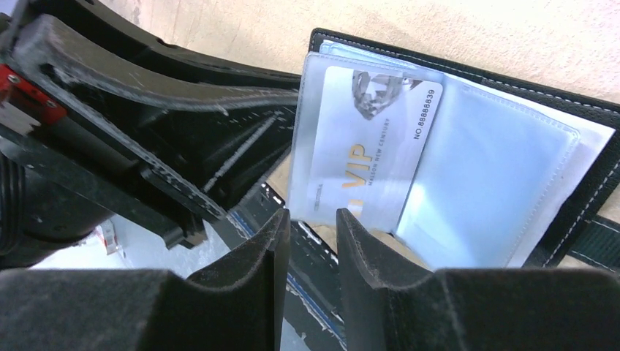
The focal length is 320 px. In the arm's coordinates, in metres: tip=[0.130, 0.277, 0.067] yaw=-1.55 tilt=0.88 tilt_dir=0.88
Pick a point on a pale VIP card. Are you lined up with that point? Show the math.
Pale VIP card: pixel (377, 106)
Going straight down, the gripper lands at: (349, 195)
Offset right in the picture ≈ 0.012 m
Offset up in the picture ≈ 0.048 m
Picture right, in the arm's axes = (cos(yaw), sin(yaw)) = (cos(-1.55), sin(-1.55)) = (0.021, -1.000)
Picture up, in the arm's axes = (-sin(yaw), cos(yaw)) = (1.000, 0.021)
Move = offset right · picture right + offset up · picture up = 0.012 · (0.021, -1.000) + 0.048 · (1.000, 0.021) = (0.048, -0.011) m
New position = tip + move = (0.130, 0.277) + (0.048, -0.011) = (0.178, 0.266) m
Length of the move = √(0.048² + (-0.011)²) = 0.049 m
Lined up (within 0.02 m)? 0.049 ≥ 0.02, so no
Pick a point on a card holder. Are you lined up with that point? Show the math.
Card holder: pixel (591, 109)
Going straight down, the gripper lands at: (349, 195)
Offset right in the picture ≈ 0.088 m
Offset up in the picture ≈ 0.051 m
Picture right, in the arm's axes = (cos(yaw), sin(yaw)) = (cos(-1.55), sin(-1.55)) = (0.021, -1.000)
Picture up, in the arm's axes = (-sin(yaw), cos(yaw)) = (1.000, 0.021)
Move = offset right · picture right + offset up · picture up = 0.088 · (0.021, -1.000) + 0.051 · (1.000, 0.021) = (0.053, -0.087) m
New position = tip + move = (0.130, 0.277) + (0.053, -0.087) = (0.183, 0.190) m
Length of the move = √(0.053² + (-0.087)²) = 0.102 m
Lined up (within 0.02 m)? 0.102 ≥ 0.02, so no
